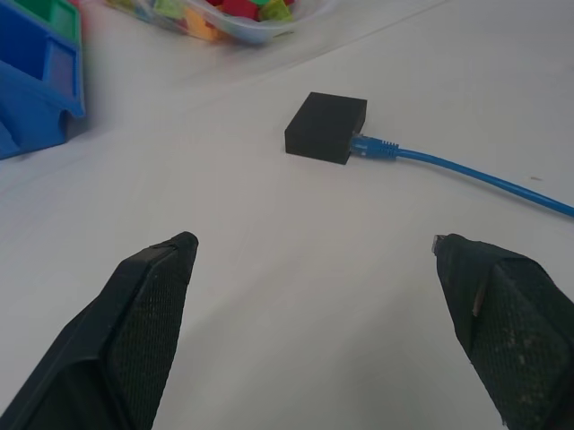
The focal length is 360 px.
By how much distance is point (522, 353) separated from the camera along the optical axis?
64mm

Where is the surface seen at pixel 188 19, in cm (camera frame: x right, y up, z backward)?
(-9.8, 19.8, -35.1)

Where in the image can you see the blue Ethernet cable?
(466, 169)

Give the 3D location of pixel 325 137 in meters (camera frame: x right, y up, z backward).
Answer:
(0.025, 0.051, -0.228)

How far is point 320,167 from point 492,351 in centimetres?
17.3

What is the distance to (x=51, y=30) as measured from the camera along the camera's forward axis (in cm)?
30.4

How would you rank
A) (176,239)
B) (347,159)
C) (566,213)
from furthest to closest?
(347,159) → (566,213) → (176,239)

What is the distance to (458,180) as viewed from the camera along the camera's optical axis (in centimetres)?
21.4

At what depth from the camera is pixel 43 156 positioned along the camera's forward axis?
10.57 inches

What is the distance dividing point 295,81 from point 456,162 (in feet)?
0.50

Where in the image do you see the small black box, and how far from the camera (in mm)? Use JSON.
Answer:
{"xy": [327, 125], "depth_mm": 236}

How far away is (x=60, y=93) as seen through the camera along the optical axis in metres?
0.24

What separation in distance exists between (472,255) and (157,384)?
2.94 inches

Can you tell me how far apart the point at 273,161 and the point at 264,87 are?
9.6 cm

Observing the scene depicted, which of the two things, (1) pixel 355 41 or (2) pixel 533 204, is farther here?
(1) pixel 355 41

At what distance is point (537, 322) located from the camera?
61mm

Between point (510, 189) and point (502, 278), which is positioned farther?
point (510, 189)

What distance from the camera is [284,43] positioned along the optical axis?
0.35 meters

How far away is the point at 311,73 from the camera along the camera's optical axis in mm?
312
